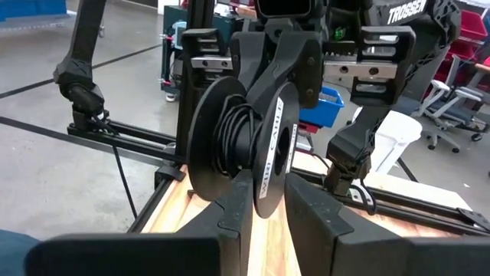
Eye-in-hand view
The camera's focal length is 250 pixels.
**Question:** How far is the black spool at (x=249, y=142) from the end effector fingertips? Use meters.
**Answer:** 0.026 meters

